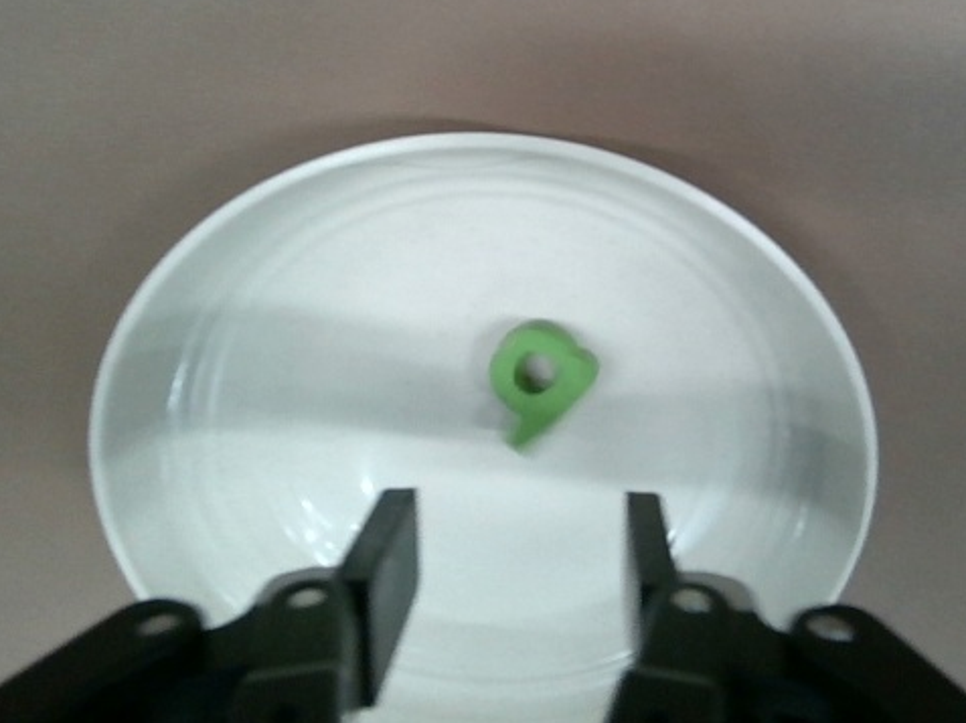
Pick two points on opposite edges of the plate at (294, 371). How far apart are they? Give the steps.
Real size ≈ 19.0 cm
Opposite edges: (92, 434), (873, 434)
Size in pixels = 873 - 92 = 781 px
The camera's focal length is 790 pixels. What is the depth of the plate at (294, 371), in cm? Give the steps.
Distance from the camera = focal length · real size / size in pixels = 790 · 19.0 / 781 = 19.2 cm
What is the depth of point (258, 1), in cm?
17.6
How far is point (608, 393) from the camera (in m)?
0.213
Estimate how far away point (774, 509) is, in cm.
21.9
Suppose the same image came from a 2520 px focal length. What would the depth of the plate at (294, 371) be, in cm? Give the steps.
Distance from the camera = focal length · real size / size in pixels = 2520 · 19.0 / 781 = 61.3 cm
